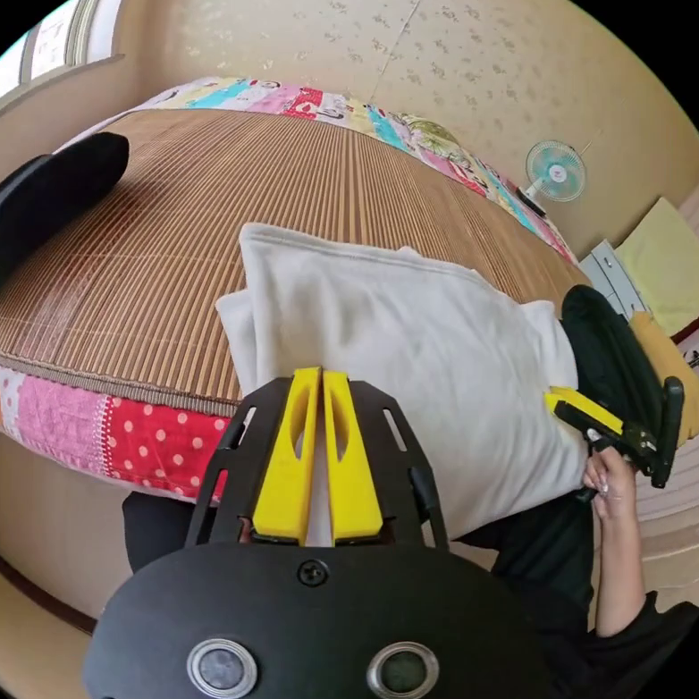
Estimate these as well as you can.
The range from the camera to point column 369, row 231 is 41cm.
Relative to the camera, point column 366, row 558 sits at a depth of 4cm.
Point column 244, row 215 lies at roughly 33cm from the camera.
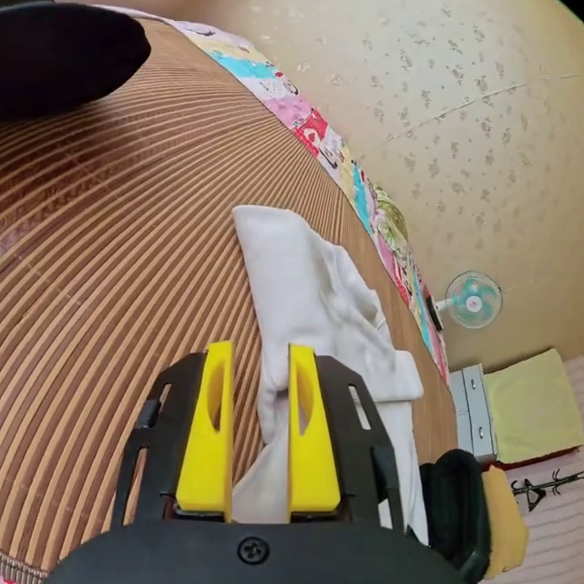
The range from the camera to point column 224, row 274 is 27cm.
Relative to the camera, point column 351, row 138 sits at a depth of 156cm.
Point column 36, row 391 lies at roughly 10cm from the camera.
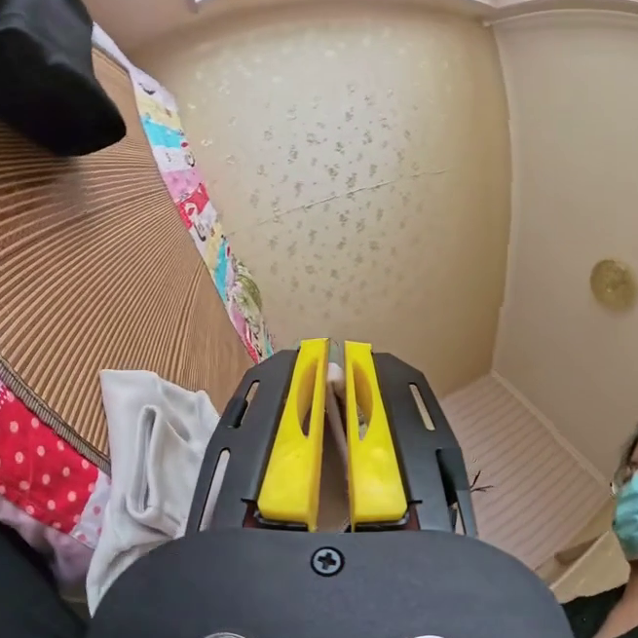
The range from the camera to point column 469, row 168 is 217cm.
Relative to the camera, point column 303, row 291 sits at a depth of 239cm.
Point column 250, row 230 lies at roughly 202cm from the camera.
